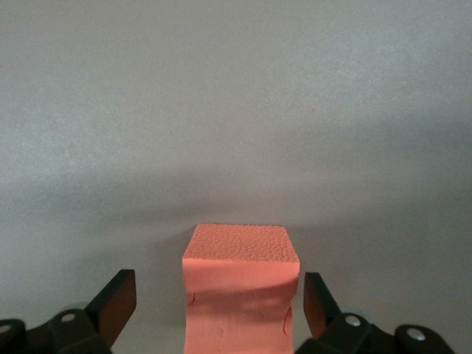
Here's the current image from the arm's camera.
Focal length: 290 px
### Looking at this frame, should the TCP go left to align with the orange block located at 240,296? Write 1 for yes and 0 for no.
0

